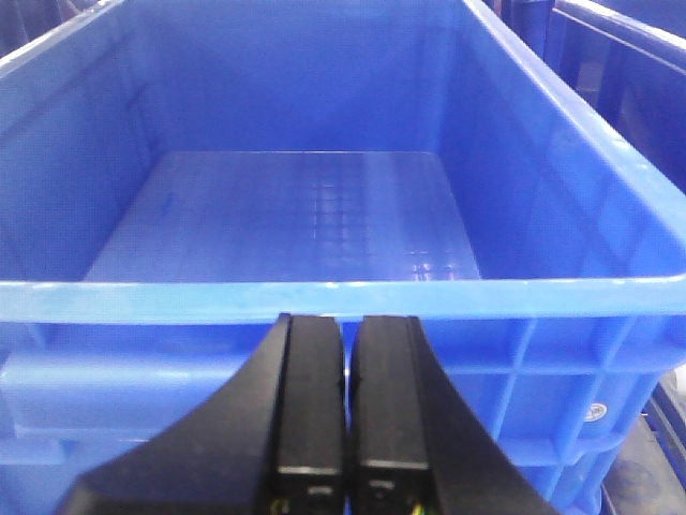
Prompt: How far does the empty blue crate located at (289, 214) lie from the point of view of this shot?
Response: It's roughly 46.0 cm from the lens.

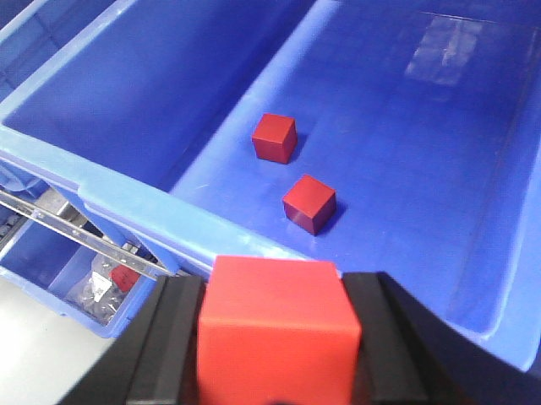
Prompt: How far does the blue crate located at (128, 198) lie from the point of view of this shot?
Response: It's roughly 23.7 cm from the lens.

